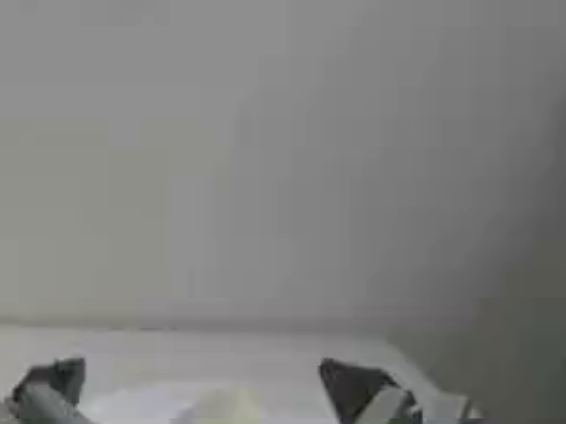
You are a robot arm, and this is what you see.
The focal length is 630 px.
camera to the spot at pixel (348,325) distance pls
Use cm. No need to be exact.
~72 cm.
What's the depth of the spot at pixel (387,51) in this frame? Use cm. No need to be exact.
~68 cm.
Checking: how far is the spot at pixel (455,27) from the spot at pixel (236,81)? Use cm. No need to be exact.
~23 cm.
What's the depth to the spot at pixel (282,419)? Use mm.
~502 mm.
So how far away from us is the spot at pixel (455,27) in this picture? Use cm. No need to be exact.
~69 cm.
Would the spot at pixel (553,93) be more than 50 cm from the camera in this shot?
Yes.
